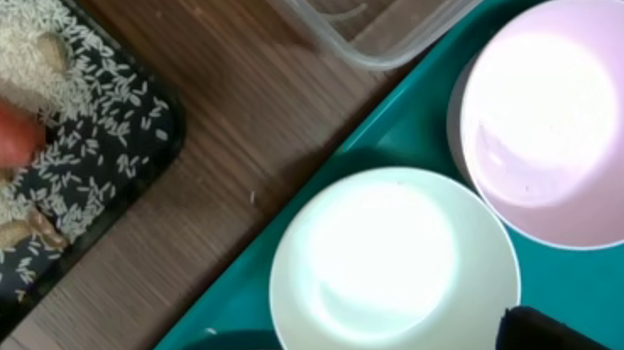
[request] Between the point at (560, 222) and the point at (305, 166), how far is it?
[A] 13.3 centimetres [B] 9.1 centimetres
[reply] A
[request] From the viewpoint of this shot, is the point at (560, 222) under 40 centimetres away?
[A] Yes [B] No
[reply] A
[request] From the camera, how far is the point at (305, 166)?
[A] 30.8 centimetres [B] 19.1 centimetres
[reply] A
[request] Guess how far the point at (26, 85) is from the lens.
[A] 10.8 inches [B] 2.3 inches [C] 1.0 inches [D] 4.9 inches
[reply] A
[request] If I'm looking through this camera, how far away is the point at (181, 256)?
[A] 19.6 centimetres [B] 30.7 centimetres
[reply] B
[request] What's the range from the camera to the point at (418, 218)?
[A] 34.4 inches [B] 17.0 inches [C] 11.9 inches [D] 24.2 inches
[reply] C
